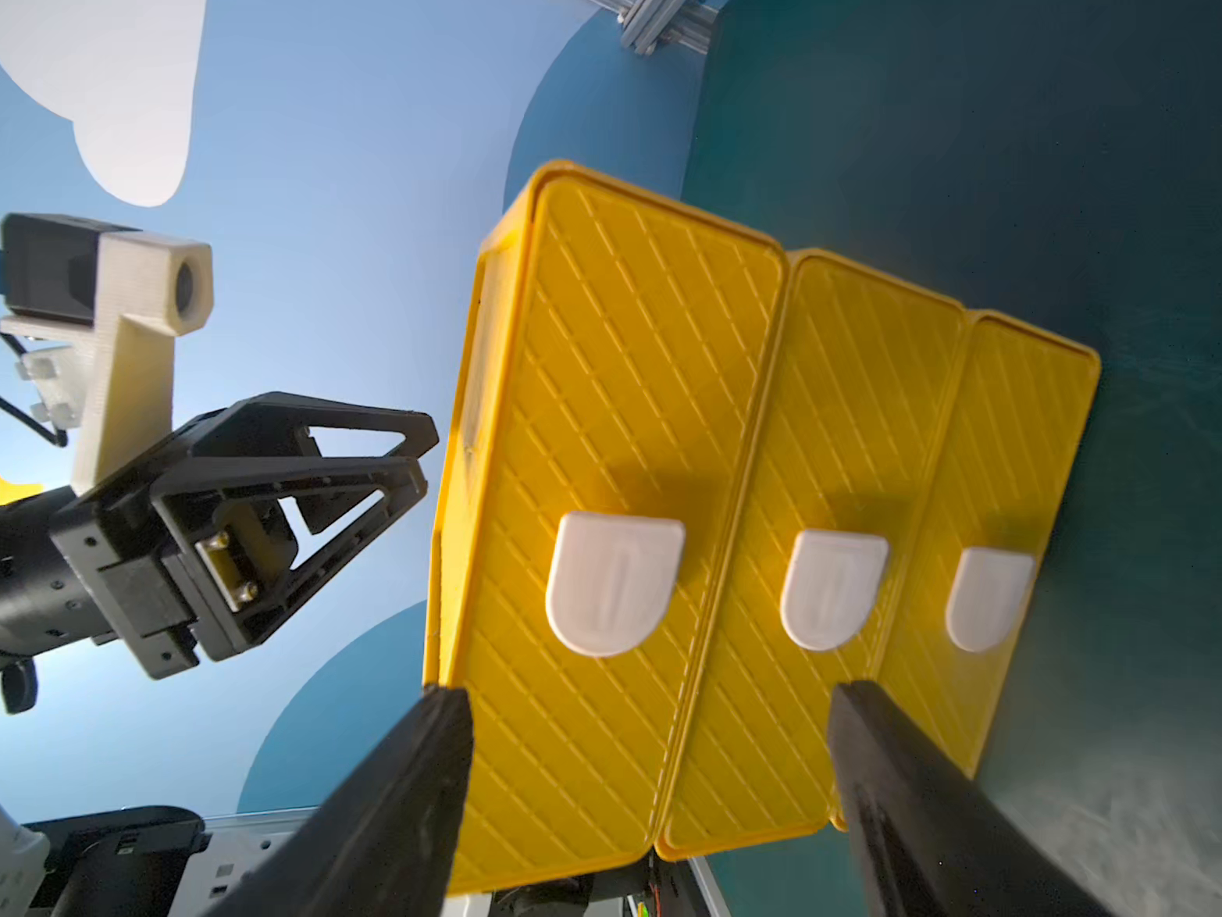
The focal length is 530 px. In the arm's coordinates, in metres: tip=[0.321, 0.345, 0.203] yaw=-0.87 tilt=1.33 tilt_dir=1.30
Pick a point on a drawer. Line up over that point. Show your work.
Drawer: pixel (617, 369)
Going straight down, the gripper lands at: (1219, 730)
Offset right in the picture ≈ -0.012 m
Offset up in the picture ≈ 0.078 m
Picture right, in the arm's axes = (cos(yaw), sin(yaw)) = (cos(-0.87), sin(-0.87)) = (0.645, -0.764)
Picture up, in the arm's axes = (-sin(yaw), cos(yaw)) = (0.764, 0.645)
Move = offset right * picture right + offset up * picture up = -0.012 * (0.645, -0.764) + 0.078 * (0.764, 0.645) = (0.052, 0.059) m
Goal = tip + move = (0.321, 0.345) + (0.052, 0.059) = (0.373, 0.404) m
Distance to move = sqrt(0.052^2 + 0.059^2) = 0.079 m
Lined up to begin with (within 0.02 m)? 0.079 >= 0.02, so no
